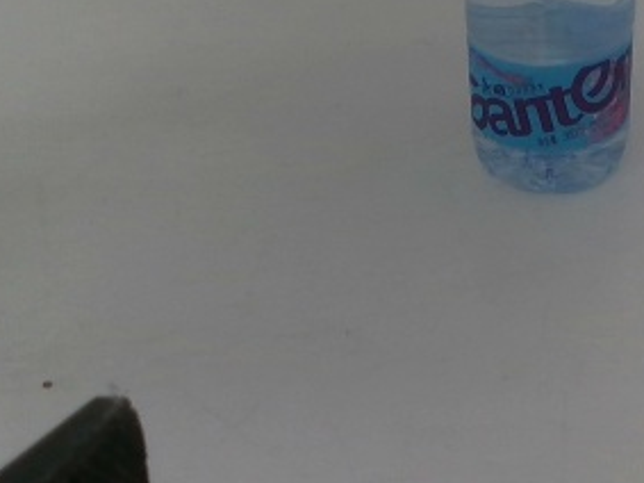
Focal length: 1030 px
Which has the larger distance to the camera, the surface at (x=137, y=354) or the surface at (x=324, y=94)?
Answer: The surface at (x=324, y=94)
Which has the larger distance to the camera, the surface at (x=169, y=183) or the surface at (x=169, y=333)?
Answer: The surface at (x=169, y=183)
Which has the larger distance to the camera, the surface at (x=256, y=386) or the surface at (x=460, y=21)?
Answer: The surface at (x=460, y=21)
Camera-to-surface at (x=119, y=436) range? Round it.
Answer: 11 centimeters
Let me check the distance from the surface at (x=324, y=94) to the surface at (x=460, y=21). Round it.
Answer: 10 centimeters
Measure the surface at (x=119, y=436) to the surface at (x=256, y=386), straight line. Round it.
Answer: 24 centimeters
